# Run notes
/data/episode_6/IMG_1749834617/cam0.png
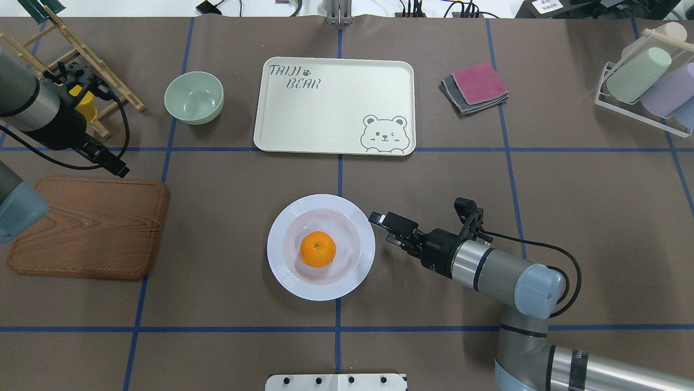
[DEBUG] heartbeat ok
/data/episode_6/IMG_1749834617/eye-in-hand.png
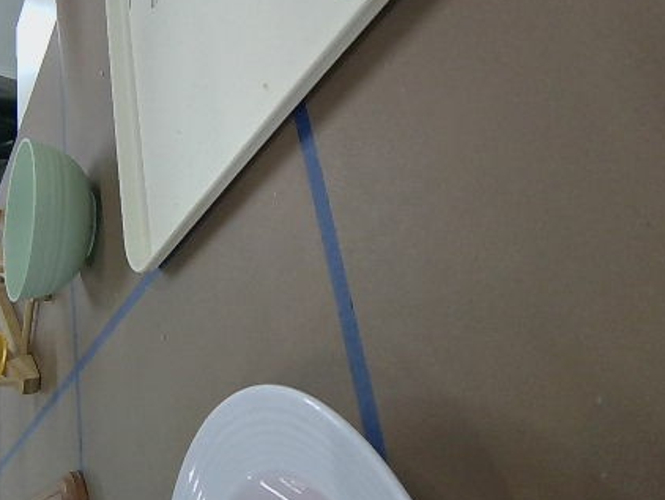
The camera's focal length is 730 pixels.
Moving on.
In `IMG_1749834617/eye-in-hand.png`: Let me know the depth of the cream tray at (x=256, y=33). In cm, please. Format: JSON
{"result_cm": 35}

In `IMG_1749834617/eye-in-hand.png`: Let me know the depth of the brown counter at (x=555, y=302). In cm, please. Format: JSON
{"result_cm": 20}

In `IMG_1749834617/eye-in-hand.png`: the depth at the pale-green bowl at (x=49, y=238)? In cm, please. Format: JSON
{"result_cm": 54}

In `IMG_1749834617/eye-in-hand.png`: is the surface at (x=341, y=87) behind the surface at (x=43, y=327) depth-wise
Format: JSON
{"result": false}

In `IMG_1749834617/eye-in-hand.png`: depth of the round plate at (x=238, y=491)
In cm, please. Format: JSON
{"result_cm": 29}

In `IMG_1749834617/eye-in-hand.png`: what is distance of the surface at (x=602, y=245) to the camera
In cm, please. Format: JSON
{"result_cm": 19}

